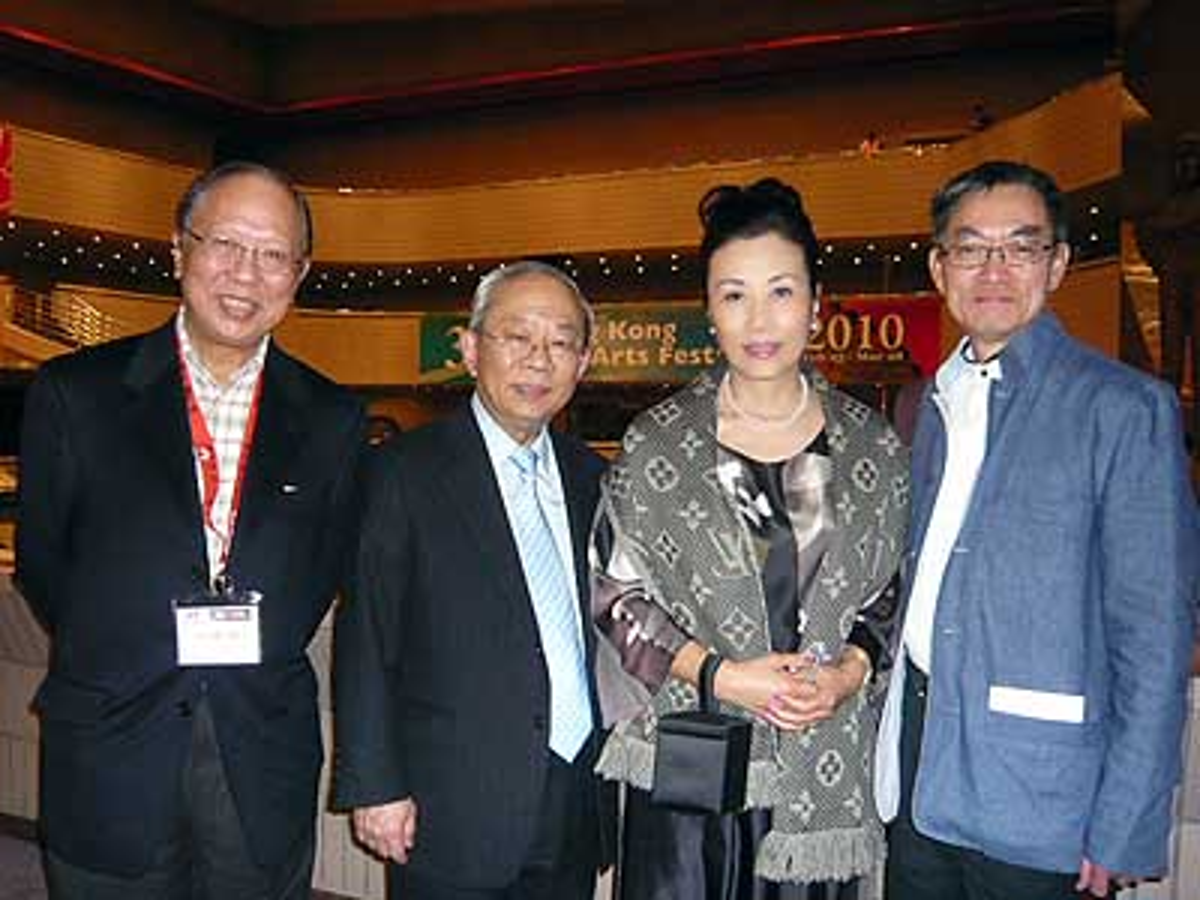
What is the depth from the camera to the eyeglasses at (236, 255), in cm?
143.0
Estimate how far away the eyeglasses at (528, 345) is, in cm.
157.0
